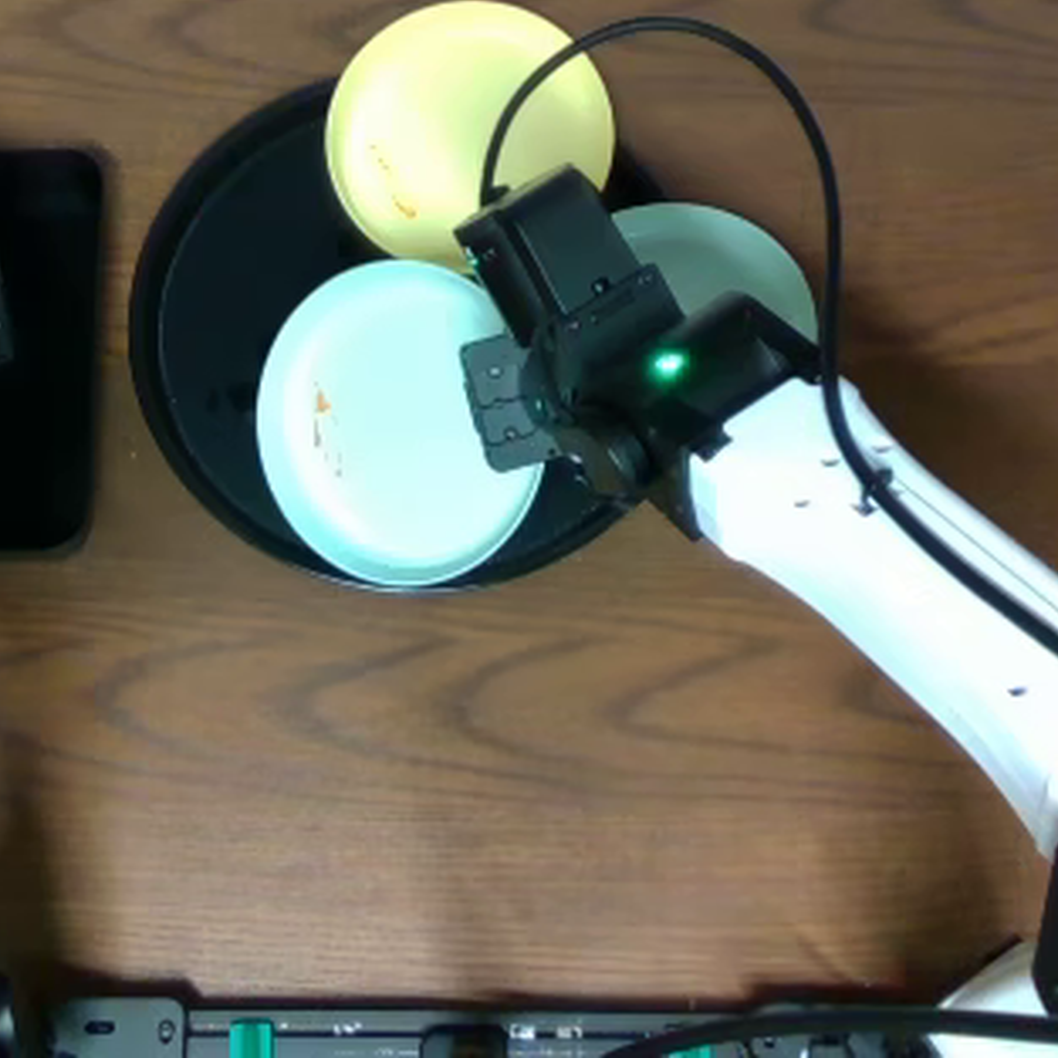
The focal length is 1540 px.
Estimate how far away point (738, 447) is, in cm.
53.8
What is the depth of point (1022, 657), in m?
0.463
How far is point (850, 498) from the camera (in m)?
0.514
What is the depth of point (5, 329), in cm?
87.9
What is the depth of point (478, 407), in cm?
74.0
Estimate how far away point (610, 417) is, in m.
0.579
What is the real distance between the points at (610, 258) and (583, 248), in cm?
1.2
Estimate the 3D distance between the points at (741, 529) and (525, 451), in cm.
20.8
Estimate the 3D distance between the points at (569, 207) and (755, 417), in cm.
12.1
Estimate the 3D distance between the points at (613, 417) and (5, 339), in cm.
42.7
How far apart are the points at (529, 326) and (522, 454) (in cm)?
11.9
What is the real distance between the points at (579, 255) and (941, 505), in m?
0.176
